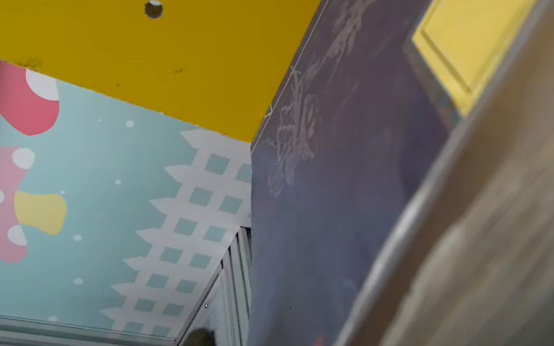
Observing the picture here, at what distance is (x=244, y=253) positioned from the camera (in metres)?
0.711

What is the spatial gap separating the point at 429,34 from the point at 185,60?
0.106 m

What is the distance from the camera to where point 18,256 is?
690mm

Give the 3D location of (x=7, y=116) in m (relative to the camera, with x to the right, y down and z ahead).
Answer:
(-0.333, -0.068, 0.555)

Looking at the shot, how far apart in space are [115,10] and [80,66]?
0.077ft

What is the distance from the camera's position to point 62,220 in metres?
0.665

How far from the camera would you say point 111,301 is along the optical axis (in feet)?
2.568

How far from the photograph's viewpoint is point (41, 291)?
2.426ft

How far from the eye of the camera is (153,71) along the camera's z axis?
0.525ft

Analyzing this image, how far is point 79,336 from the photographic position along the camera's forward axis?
80.1 centimetres

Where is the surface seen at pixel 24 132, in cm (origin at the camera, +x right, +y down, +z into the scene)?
(-32.0, -5.2, 57.3)

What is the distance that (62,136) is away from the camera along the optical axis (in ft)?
1.924

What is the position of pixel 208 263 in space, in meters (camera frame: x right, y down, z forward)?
(-0.114, 0.135, 0.776)

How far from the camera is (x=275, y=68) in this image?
167 millimetres

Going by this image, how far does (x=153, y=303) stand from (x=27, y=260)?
211 millimetres
